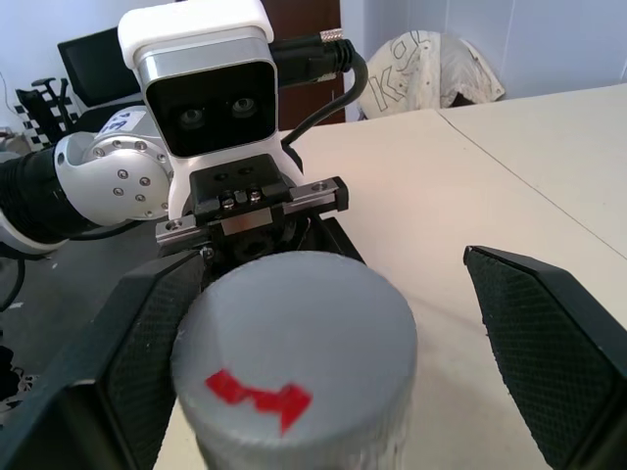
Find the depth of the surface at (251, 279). 8.2 cm.
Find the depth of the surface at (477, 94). 104.6 cm.
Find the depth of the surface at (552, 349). 6.8 cm.
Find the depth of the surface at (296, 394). 6.6 cm.
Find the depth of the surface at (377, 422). 6.3 cm.
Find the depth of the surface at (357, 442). 6.2 cm.
